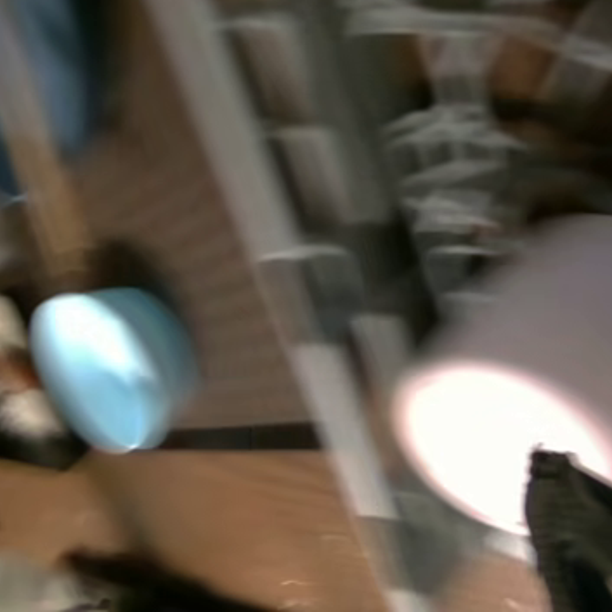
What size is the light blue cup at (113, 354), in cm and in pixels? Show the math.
Actual span: about 11.8 cm
Edges: (105, 290), (125, 450)
Apparent span = sqrt((125 - 105)^2 + (450 - 290)^2) = 161 px
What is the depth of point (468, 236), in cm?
22.5
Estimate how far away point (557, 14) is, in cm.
18.5
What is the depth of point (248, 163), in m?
0.173
